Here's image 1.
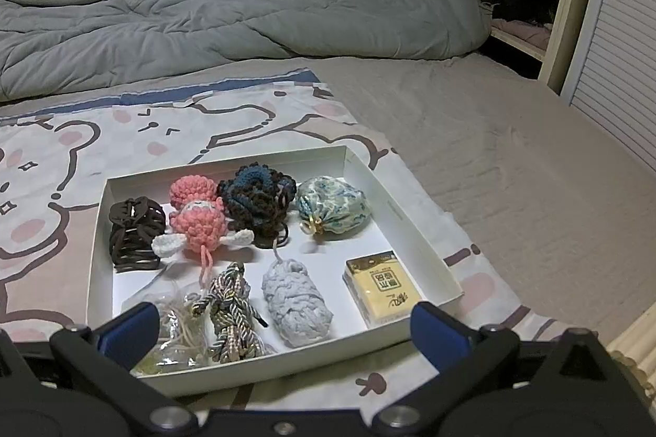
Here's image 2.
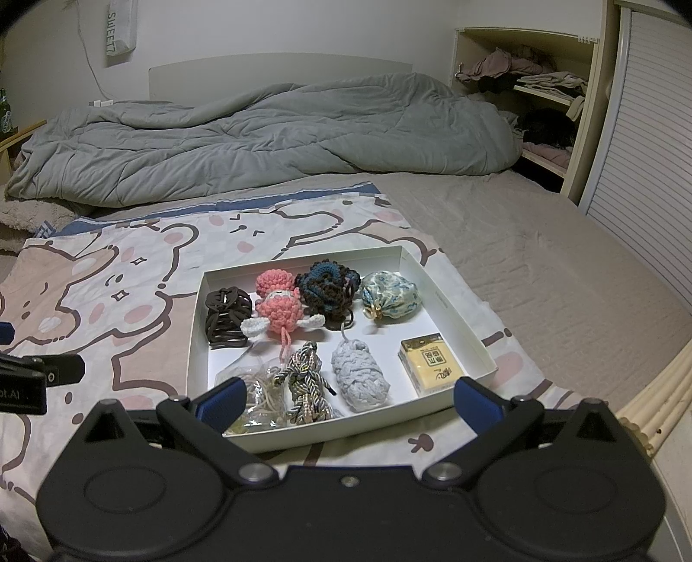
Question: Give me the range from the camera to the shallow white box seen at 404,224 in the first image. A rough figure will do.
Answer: ~41cm

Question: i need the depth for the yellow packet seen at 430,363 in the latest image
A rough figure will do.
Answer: ~35cm

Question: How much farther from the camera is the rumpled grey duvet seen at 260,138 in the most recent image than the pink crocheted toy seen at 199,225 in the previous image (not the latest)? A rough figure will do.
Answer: 48cm

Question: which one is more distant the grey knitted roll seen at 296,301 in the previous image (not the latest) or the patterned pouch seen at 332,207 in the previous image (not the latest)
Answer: The patterned pouch

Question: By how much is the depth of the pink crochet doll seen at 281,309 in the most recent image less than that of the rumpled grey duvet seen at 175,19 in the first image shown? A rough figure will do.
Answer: 47cm

